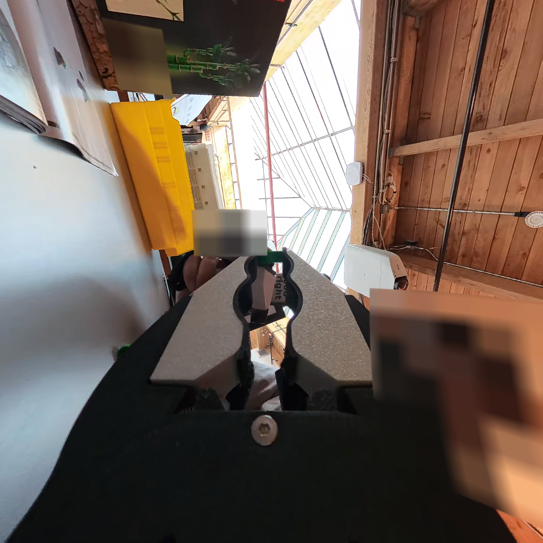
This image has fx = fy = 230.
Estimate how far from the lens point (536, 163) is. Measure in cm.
Approx. 180.0 cm.

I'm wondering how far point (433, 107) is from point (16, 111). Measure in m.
Approx. 3.310 m.

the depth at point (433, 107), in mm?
Approx. 2353 mm.

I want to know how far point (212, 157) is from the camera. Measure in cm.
Approx. 80.9 cm.

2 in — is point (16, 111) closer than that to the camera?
Nope.

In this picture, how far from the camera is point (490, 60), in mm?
Approx. 1906 mm.

